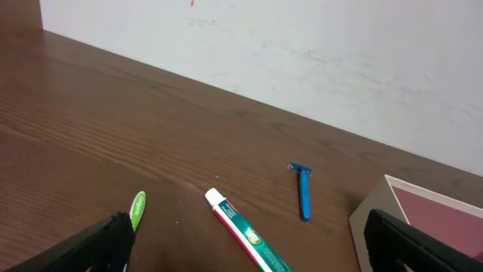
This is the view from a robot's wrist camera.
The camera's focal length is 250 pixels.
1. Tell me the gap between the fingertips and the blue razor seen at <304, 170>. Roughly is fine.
33 centimetres
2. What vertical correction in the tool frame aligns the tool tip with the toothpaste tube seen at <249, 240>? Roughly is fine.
down: 14 centimetres
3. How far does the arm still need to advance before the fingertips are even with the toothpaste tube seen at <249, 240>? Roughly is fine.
12 centimetres
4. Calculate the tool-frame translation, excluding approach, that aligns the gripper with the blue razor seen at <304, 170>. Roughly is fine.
right: 10 centimetres, down: 16 centimetres
